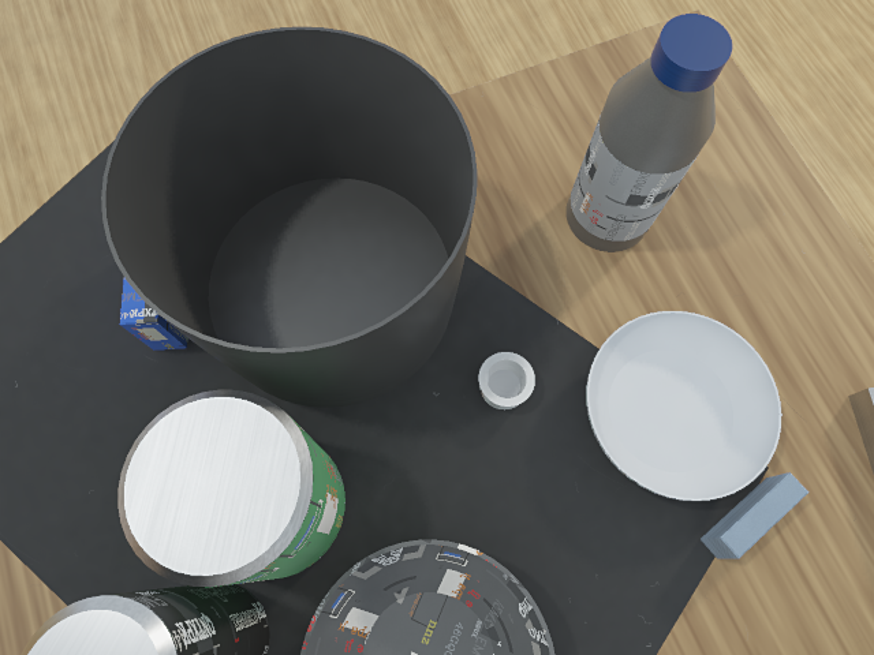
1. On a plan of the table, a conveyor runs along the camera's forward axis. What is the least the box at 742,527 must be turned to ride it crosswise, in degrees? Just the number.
38
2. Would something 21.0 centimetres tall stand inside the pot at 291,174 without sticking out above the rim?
No
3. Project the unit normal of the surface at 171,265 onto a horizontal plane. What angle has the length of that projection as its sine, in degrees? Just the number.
87
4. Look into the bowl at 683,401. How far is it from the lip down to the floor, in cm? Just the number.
2.0
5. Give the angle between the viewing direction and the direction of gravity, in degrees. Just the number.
19
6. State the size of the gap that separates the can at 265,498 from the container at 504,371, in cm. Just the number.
8.7
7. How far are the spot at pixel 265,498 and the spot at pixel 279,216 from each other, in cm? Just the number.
20.6
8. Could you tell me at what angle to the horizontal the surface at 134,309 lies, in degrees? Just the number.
0
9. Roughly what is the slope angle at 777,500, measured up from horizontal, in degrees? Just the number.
0
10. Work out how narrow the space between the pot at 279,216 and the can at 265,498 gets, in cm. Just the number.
1.3
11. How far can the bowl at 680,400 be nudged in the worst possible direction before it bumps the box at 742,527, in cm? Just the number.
0.9
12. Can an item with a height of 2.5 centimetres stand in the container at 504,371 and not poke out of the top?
No
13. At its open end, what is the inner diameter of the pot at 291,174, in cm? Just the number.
15.3
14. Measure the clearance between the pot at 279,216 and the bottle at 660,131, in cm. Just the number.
7.2
